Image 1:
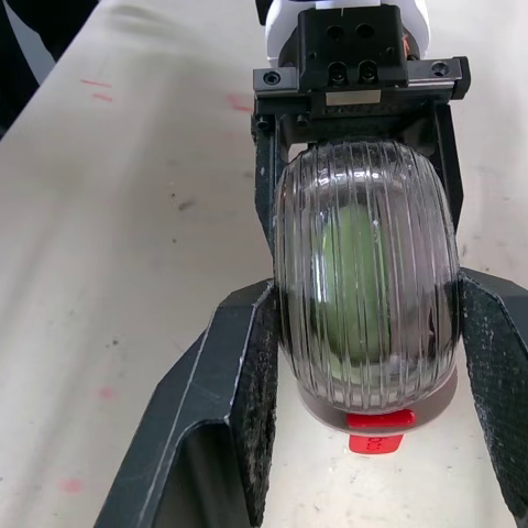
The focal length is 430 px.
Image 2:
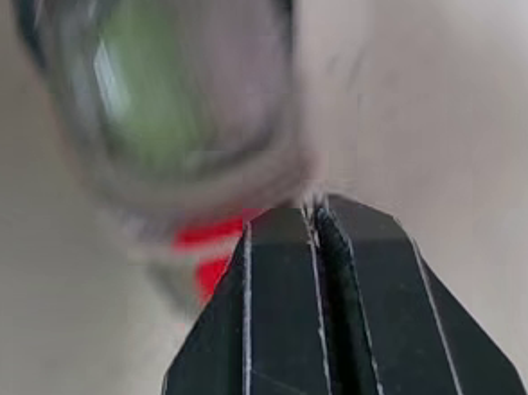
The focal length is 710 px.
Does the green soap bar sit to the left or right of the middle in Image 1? right
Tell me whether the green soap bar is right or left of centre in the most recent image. left
